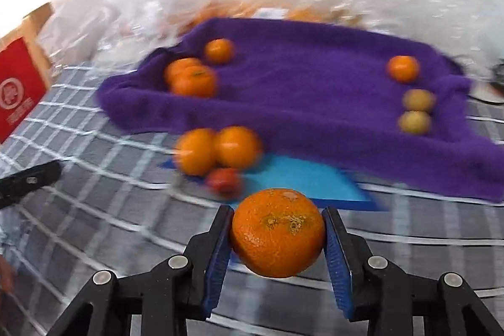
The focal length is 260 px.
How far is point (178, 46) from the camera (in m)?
0.287
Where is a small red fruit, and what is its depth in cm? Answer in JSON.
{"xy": [224, 182], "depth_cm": 16.8}
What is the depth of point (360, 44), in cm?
30.8
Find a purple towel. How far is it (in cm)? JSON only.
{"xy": [315, 96], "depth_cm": 25.2}
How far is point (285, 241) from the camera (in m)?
0.092
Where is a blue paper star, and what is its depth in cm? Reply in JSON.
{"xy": [306, 182], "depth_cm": 18.6}
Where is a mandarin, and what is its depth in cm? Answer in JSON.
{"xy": [278, 234], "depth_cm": 9.3}
